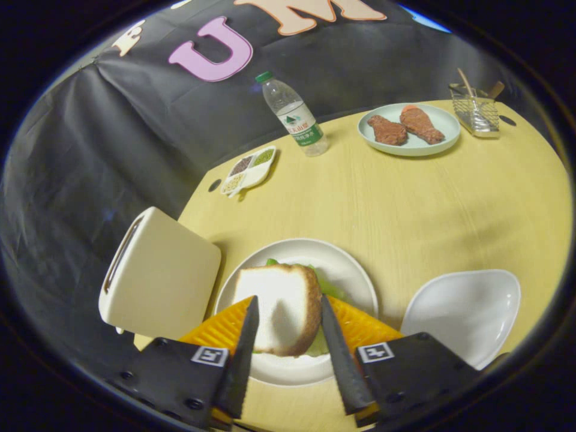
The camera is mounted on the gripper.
Relative to the camera, point (237,243) sits at a depth of 36cm.
Relative to the camera, point (159,310) sits at a depth of 20cm.
Relative to the camera, point (171,260) sits at a depth of 24cm.
Relative to the camera, point (374,354) sits at a depth of 5cm.
Relative to the camera, point (348,351) sits at a depth of 7cm.
Relative to the camera, point (413,338) sits at a depth of 6cm.
Between point (374,354) and point (413,338), the distance is 2cm.
In camera coordinates, point (434,300) has a depth of 13cm.
